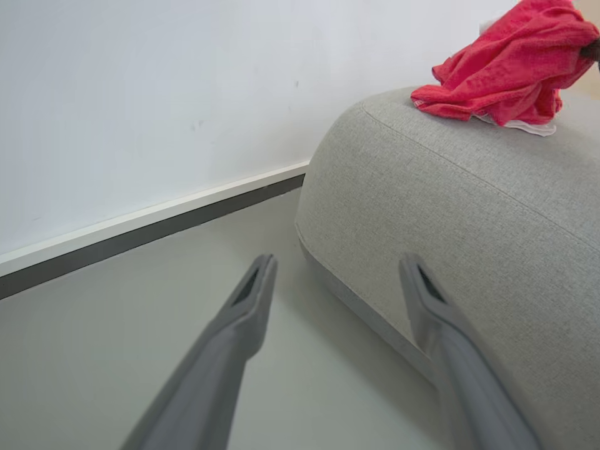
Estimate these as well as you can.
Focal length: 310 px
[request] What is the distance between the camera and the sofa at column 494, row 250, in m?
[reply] 0.275 m
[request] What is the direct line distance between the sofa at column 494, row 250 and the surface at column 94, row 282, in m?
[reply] 0.547 m
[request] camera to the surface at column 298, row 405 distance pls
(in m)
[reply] 0.396 m
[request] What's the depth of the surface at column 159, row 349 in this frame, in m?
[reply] 0.425 m
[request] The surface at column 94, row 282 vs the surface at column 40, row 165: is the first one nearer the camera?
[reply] No
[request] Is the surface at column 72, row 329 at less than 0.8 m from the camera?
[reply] Yes
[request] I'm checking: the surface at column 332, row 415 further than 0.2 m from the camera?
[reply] Yes
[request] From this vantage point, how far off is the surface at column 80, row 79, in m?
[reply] 0.366 m
